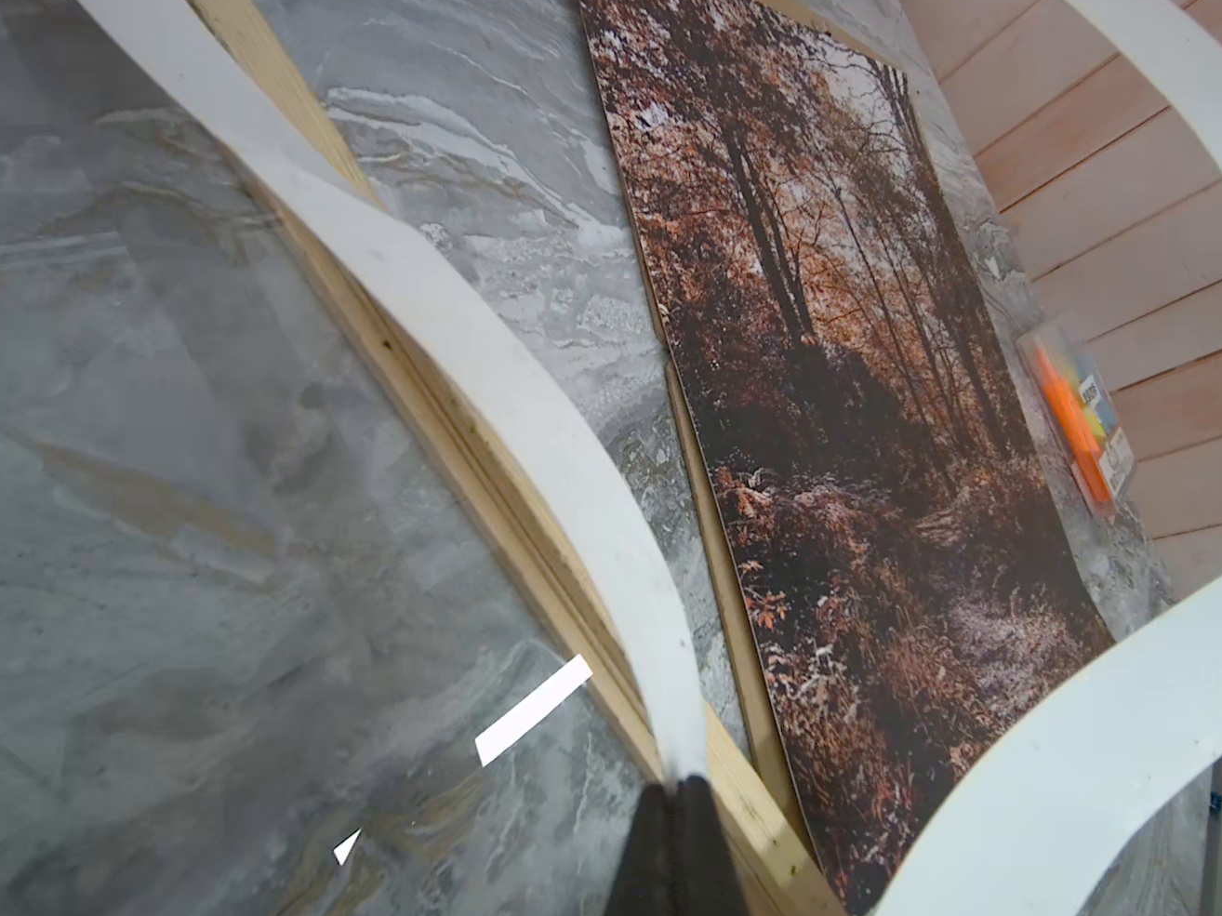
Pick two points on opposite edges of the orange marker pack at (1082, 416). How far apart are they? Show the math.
Real size ≈ 13.2 cm
Edges: (1041, 325), (1119, 498)
Apparent size = sqrt((1119 - 1041)^2 + (498 - 325)^2) = 190 px
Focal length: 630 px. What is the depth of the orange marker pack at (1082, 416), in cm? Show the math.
Distance = focal length * real size / apparent size = 630 * 13.2 / 190 = 43.8 cm
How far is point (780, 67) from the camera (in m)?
0.351
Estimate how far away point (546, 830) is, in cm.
16.1
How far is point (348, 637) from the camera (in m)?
0.146
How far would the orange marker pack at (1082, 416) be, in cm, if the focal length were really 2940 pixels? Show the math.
Distance = focal length * real size / apparent size = 2940 * 13.2 / 190 = 204.3 cm
